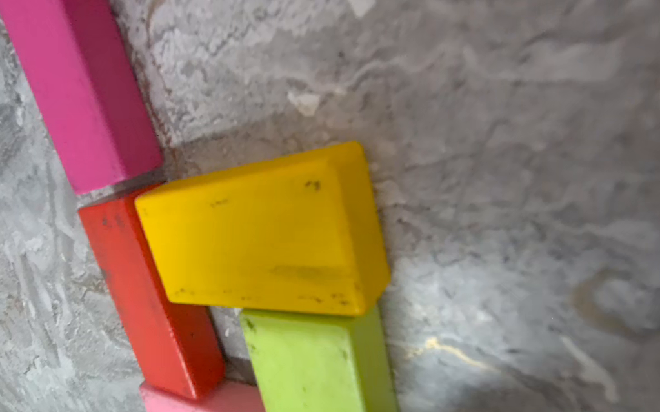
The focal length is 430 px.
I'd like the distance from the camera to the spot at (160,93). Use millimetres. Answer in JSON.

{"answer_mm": 109}

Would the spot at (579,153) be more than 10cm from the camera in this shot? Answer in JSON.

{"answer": false}

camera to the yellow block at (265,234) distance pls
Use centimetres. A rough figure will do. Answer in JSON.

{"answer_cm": 9}

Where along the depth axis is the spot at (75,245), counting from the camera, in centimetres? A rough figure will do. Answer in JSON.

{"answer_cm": 16}

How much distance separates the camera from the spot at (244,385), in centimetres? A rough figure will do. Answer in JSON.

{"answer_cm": 13}

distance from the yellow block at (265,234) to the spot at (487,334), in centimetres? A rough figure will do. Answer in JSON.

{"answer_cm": 5}

